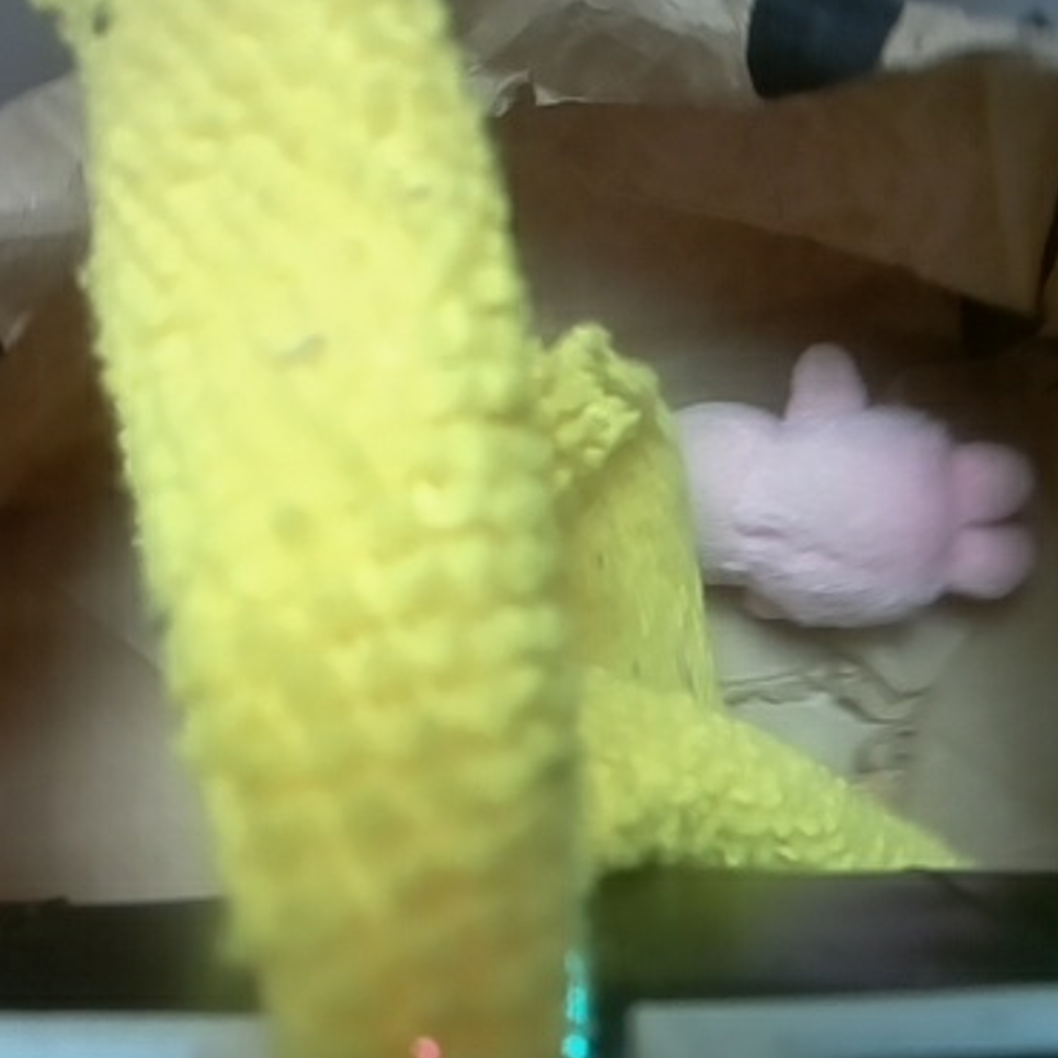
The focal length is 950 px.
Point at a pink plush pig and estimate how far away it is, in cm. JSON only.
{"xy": [842, 506], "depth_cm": 16.5}
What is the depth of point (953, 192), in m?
0.133
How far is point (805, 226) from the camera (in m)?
0.158
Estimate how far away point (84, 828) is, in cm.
20.2
